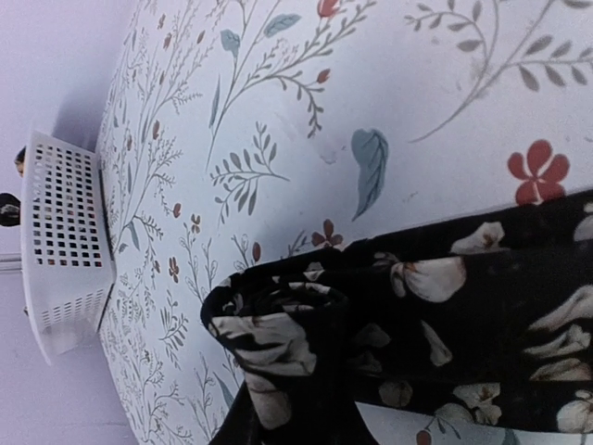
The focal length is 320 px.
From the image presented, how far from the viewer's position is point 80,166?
33.7cm

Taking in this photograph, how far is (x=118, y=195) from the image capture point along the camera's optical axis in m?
0.298

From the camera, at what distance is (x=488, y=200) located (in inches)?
2.70

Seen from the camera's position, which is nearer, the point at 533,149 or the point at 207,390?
the point at 533,149

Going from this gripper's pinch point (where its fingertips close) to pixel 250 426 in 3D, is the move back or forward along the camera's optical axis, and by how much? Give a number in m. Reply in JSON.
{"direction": "back", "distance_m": 0.037}

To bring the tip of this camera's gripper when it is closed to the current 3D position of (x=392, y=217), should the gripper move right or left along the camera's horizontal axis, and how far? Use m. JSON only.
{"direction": "right", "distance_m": 0.028}

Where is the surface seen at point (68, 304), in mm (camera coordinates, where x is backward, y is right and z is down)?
(-270, -241, 92)

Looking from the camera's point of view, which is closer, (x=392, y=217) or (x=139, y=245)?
(x=392, y=217)

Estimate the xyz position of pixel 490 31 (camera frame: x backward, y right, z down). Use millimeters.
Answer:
(-63, 53, -50)

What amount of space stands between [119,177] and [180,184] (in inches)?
6.36

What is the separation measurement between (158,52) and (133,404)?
416 millimetres

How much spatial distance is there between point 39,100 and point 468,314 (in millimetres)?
525

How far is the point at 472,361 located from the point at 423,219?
4.0 cm

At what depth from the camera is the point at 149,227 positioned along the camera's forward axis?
0.745 feet

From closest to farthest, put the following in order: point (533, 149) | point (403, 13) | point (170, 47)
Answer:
point (533, 149)
point (403, 13)
point (170, 47)

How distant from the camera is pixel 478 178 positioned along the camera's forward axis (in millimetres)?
70

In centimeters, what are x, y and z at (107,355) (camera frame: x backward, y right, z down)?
(-42.9, -31.0, 22.8)

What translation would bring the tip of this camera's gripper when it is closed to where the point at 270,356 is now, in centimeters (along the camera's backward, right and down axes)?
(3.7, -0.5, -2.5)

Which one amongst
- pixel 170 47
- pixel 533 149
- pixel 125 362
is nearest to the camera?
pixel 533 149

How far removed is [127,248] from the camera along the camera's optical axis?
0.276m

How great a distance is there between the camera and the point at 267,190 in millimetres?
127

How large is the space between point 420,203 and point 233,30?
0.132m

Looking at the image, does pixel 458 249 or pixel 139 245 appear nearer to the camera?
pixel 458 249

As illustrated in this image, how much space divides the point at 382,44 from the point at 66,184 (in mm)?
369

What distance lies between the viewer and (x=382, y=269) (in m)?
0.077

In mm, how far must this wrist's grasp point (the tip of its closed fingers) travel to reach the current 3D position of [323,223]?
52

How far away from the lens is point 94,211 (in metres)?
0.325
